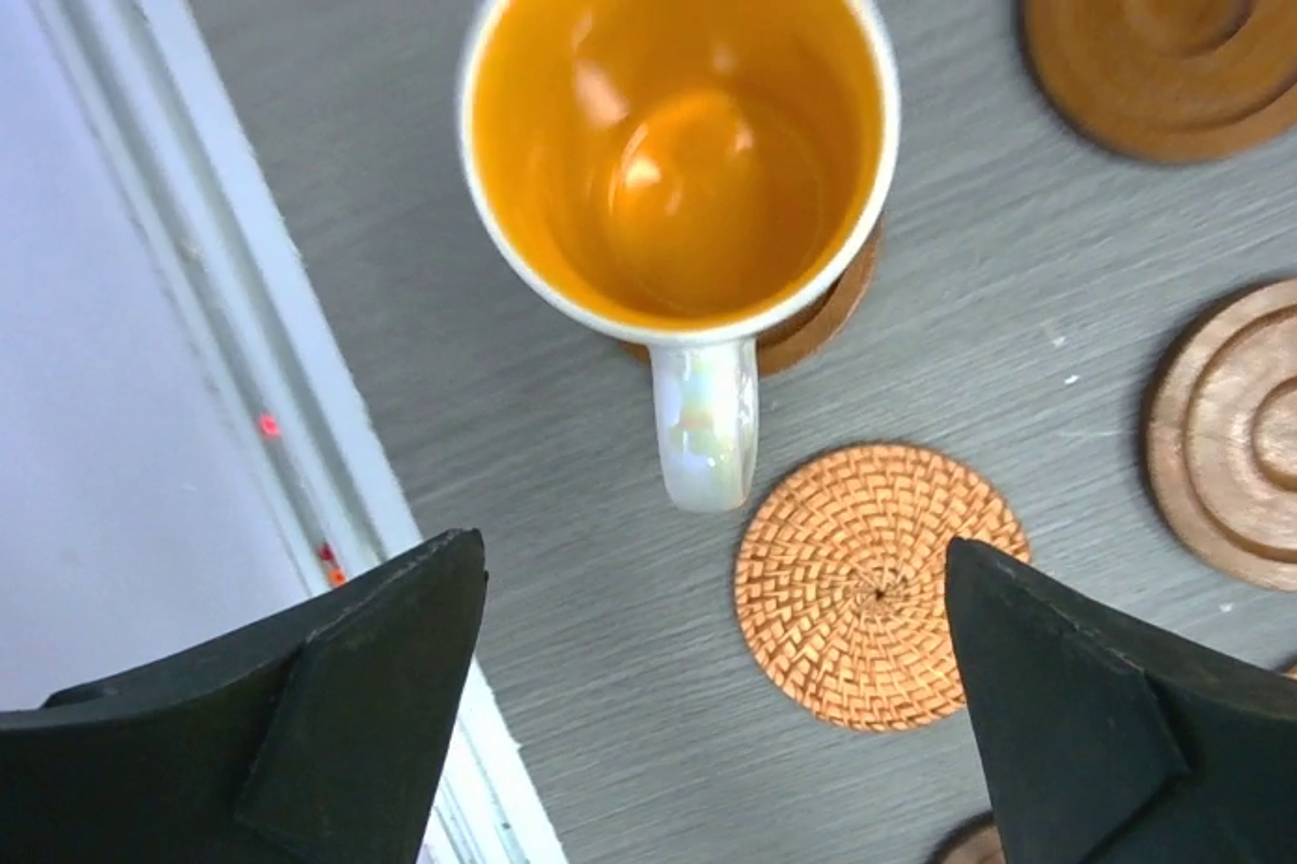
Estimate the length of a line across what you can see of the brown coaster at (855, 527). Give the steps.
Actual size ≈ 10.5 cm
Edge pixels: (811, 709), (930, 452)
Size in the image = √((930 − 811)² + (709 − 452)²) = 283 px
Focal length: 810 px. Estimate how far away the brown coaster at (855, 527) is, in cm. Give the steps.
Distance from the camera = focal length × actual size ÷ size in the image = 810 × 10.5 ÷ 283 = 30.1 cm
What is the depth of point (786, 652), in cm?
29.9
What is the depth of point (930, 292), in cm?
28.4
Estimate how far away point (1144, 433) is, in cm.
28.5
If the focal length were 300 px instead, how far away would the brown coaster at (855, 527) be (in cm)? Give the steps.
Distance from the camera = focal length × actual size ÷ size in the image = 300 × 10.5 ÷ 283 = 11.1 cm
